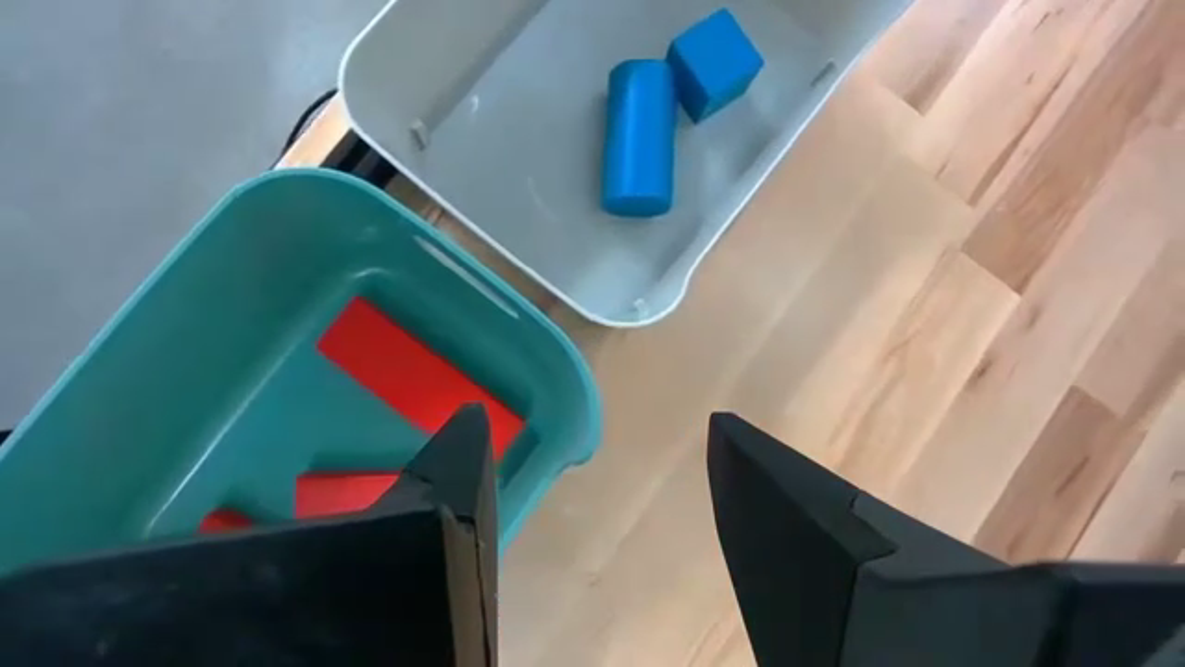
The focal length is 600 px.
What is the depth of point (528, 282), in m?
0.274
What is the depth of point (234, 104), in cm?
109.4
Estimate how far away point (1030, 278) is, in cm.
28.9
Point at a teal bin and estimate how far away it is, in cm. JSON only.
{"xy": [224, 352], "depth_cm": 24.3}
